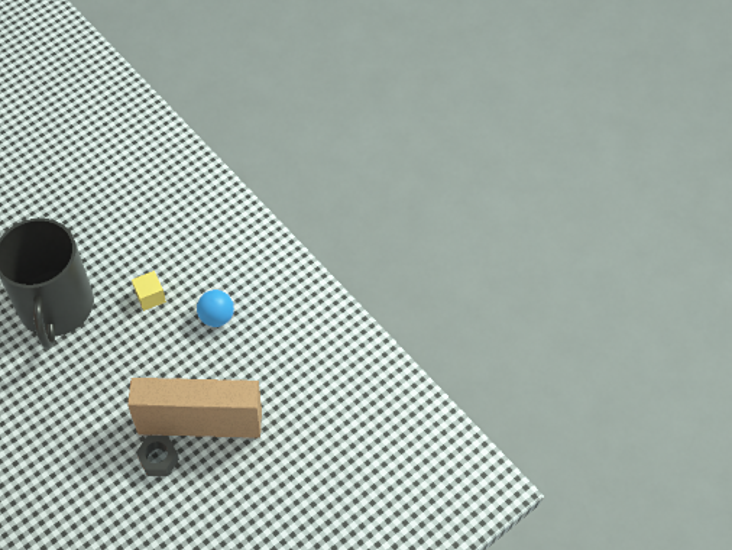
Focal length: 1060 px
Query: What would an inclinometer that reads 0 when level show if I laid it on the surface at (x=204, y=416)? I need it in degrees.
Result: ~90°
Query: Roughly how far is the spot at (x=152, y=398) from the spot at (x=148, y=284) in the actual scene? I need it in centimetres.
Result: ~17.6 cm
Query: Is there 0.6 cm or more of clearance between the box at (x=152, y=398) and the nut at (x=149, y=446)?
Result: yes
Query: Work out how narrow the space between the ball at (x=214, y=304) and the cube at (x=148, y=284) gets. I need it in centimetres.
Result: ~4.3 cm
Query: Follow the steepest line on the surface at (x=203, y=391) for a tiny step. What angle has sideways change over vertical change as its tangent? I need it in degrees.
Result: ~90°
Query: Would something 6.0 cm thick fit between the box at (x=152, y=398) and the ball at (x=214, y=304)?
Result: yes
